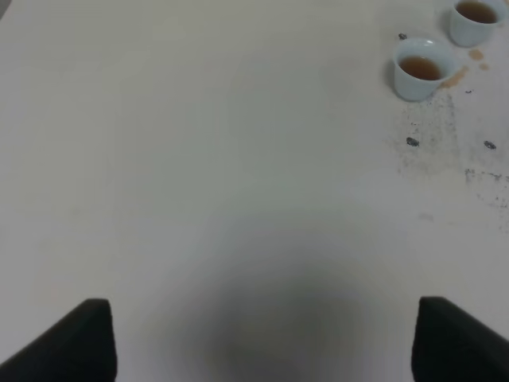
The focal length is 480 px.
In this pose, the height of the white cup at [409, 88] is 1.6 in.
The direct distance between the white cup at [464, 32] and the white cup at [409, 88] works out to 4.3 in.
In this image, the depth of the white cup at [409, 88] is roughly 17.7 in.
